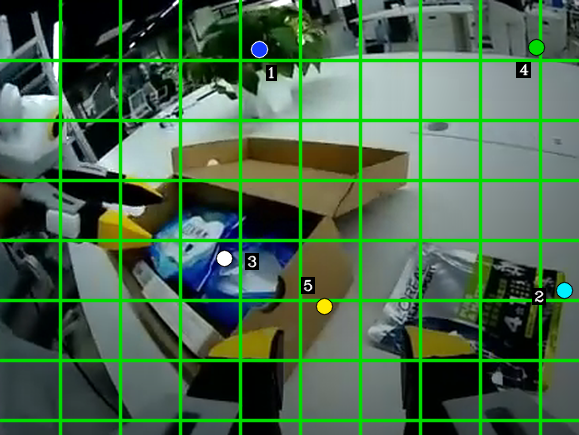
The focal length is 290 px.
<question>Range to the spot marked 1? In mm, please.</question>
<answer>579 millimetres</answer>
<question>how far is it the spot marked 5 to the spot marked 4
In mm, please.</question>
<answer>2914 millimetres</answer>
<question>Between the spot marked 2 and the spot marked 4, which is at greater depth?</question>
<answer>the spot marked 4</answer>
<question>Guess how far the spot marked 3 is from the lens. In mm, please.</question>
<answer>287 millimetres</answer>
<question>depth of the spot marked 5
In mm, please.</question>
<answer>238 millimetres</answer>
